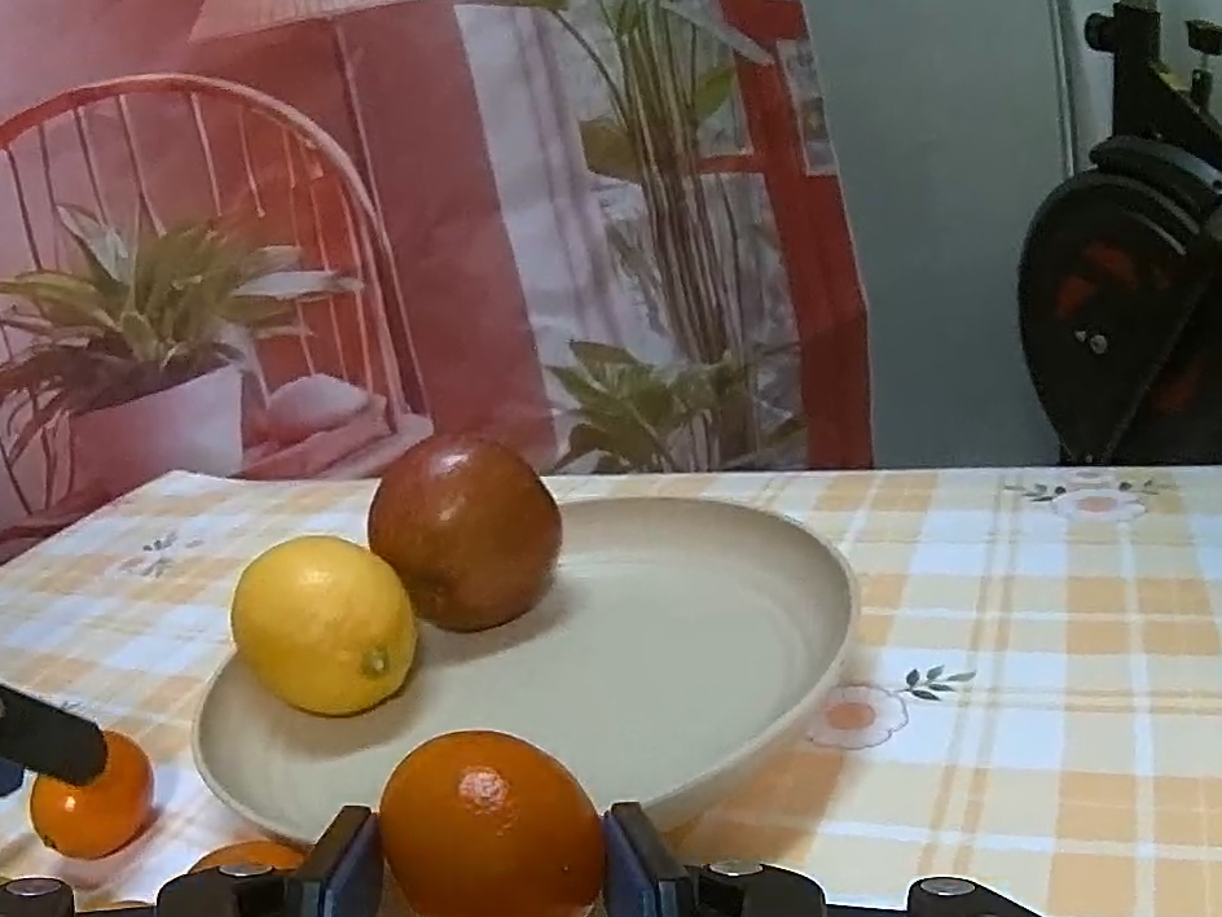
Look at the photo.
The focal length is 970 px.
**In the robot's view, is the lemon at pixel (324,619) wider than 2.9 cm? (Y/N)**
Y

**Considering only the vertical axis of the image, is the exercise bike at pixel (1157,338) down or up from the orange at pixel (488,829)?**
up

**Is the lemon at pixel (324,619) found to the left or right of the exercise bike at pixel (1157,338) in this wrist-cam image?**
left

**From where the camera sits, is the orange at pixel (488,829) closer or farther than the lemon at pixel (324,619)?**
closer

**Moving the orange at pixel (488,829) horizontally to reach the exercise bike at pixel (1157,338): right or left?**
right

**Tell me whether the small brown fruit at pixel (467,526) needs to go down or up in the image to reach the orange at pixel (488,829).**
down

